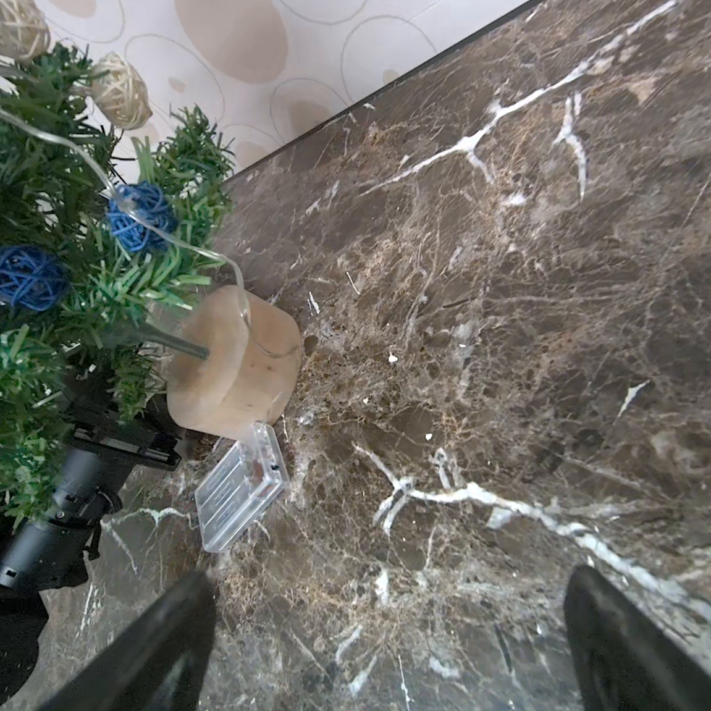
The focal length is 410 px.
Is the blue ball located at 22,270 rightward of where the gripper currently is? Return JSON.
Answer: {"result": false}
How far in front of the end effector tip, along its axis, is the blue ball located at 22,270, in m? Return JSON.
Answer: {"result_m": 0.131}
